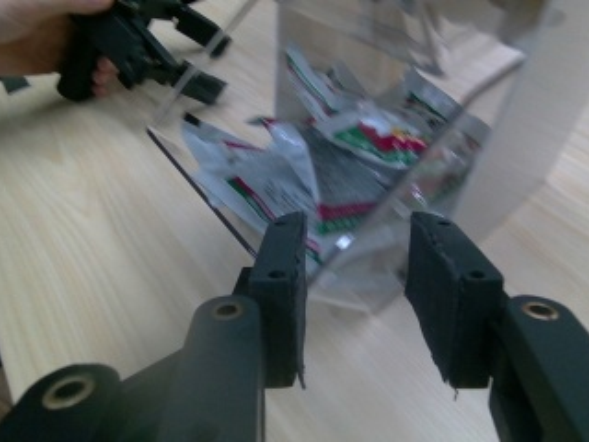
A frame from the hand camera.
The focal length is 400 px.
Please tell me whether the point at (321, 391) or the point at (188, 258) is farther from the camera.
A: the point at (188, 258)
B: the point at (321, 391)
A
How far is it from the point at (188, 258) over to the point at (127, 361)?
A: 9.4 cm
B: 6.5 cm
B
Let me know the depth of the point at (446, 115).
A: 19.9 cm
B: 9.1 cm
A
